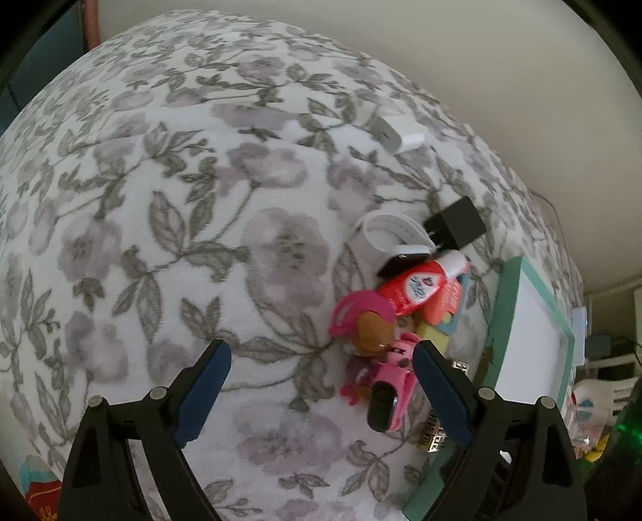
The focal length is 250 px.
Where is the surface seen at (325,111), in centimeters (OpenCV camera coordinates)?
(0.5, -17.0, 21.4)

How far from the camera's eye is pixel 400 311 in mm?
159

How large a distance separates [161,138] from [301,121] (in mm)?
129

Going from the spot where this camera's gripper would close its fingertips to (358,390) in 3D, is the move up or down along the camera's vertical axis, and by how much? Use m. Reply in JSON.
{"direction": "down", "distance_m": 0.037}

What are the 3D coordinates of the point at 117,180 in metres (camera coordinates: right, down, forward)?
(-0.168, -0.080, 0.142)

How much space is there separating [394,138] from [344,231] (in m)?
0.114

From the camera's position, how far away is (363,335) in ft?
0.420

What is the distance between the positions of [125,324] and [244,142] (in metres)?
0.169

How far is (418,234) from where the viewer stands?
178 millimetres

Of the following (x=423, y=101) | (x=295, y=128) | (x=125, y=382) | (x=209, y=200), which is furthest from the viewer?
(x=423, y=101)

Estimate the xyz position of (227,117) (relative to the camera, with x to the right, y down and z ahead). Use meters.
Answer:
(-0.084, -0.144, 0.180)

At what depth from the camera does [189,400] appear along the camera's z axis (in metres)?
0.069

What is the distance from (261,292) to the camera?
0.513ft

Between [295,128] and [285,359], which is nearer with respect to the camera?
[285,359]

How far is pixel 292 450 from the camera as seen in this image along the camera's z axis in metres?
0.134

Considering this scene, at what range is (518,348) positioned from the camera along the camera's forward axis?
0.206 m

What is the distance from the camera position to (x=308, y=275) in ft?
0.549

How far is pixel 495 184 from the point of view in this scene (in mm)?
269

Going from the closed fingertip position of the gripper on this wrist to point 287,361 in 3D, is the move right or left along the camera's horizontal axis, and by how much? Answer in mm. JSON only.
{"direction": "left", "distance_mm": 21}

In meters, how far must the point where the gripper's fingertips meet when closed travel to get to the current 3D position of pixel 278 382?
0.044

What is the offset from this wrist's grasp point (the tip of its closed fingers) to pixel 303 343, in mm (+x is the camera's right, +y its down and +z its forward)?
(-10, 9, 25)

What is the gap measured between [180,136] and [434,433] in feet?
1.070

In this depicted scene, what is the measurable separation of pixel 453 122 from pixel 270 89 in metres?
0.270

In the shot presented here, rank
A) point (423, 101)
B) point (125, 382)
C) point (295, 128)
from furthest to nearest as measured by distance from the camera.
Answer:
1. point (423, 101)
2. point (295, 128)
3. point (125, 382)

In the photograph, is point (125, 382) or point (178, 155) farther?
point (178, 155)

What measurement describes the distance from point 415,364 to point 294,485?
4.93 inches

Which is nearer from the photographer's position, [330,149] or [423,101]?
[330,149]
